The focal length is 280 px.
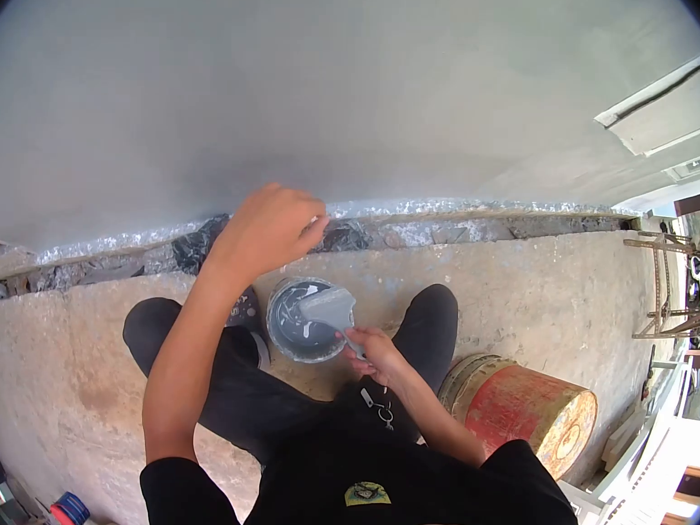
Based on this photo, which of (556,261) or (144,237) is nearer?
(144,237)

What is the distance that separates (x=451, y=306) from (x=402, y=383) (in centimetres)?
31.7

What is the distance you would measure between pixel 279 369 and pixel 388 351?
1.536ft

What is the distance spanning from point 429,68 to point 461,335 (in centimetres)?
83.2

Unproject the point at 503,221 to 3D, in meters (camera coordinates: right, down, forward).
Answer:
(0.668, -0.180, 1.076)

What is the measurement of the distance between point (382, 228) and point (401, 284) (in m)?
0.23

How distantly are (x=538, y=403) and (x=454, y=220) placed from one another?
73.5cm

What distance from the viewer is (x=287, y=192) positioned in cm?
25.4

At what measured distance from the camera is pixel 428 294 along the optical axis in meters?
0.66

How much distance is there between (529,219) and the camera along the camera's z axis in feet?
3.66

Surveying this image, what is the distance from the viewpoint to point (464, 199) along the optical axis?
2.930 feet

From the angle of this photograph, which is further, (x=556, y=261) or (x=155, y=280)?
(x=556, y=261)

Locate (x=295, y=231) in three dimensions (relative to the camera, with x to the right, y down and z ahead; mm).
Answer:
(-53, -30, 267)

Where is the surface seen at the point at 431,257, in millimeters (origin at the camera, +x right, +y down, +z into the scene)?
(257, -17, 850)

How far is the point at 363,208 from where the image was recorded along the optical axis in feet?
2.70

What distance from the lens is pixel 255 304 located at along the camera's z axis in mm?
692

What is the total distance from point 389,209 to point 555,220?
1015 mm

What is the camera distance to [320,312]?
18.87 inches

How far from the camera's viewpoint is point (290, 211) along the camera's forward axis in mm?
255

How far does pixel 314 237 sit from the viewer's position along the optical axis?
29.4 cm
